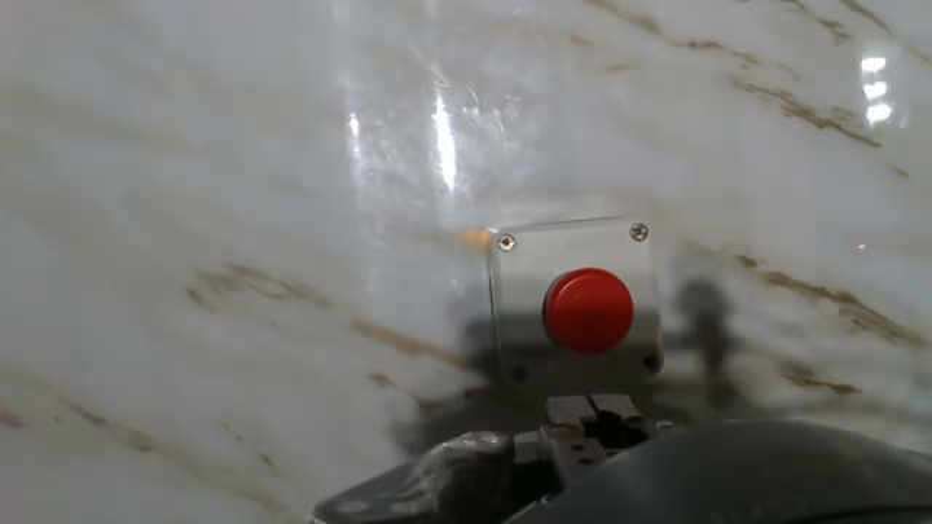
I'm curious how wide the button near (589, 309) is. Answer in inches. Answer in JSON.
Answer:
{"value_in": 1.4}
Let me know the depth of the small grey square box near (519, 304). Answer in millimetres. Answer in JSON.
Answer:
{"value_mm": 290}
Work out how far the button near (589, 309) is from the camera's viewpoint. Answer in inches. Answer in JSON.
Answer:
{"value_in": 10.4}
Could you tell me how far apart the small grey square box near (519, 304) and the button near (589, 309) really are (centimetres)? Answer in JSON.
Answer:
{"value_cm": 3.6}
